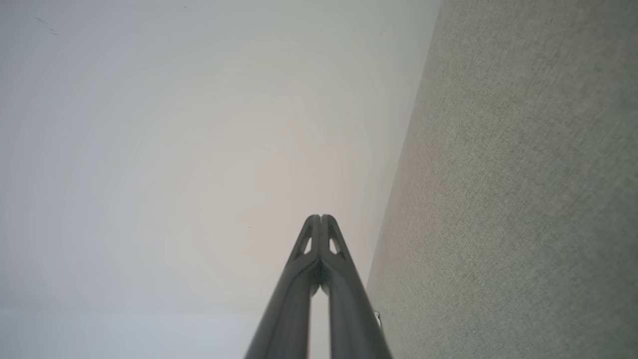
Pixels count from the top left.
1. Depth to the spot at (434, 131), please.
Looks like 9.7 in.
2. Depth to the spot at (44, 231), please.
Looks like 26.6 in.
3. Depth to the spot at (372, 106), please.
Looks like 20.6 in.
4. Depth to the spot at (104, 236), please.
Looks like 27.7 in.
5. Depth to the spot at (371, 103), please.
Looks like 20.5 in.
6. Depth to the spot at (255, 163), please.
Looks like 23.3 in.
